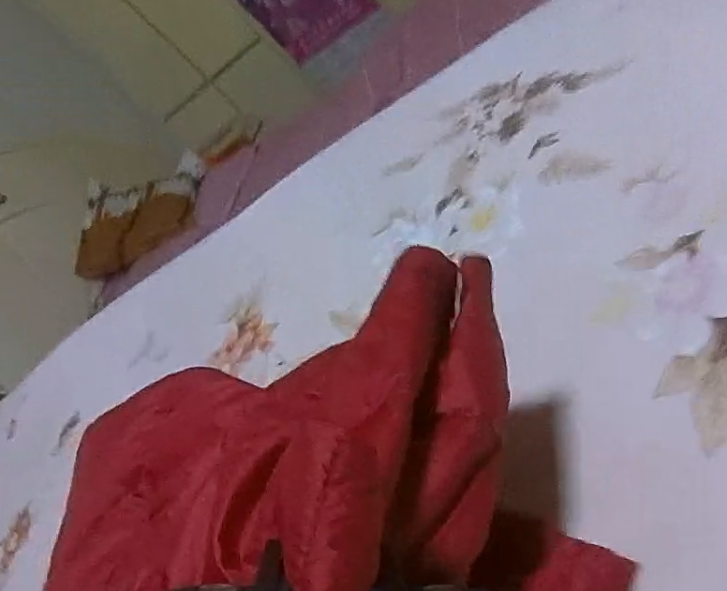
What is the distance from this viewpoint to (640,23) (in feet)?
1.352

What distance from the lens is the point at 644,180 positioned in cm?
30.5

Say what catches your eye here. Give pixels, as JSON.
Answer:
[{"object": "jacket", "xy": [328, 456]}]

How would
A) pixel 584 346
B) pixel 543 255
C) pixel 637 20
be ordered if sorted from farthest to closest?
pixel 637 20 → pixel 543 255 → pixel 584 346

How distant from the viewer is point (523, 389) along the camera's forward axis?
0.880 feet

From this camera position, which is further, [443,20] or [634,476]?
[443,20]

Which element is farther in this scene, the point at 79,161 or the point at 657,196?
the point at 79,161

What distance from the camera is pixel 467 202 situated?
0.402 m

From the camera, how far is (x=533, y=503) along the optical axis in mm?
226

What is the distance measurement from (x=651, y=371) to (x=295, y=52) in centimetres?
241.8

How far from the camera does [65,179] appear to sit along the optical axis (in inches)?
80.21

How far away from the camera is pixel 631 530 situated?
0.193 m

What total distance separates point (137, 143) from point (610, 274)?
2.416 metres

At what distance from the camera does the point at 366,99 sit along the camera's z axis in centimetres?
162.9

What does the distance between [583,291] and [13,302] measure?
5.622 ft

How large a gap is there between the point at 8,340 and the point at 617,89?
1.628 meters

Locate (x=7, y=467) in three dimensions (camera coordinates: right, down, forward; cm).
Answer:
(-39.0, 17.9, 68.5)

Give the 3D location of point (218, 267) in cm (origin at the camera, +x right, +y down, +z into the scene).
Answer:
(-13.1, -2.6, 63.2)
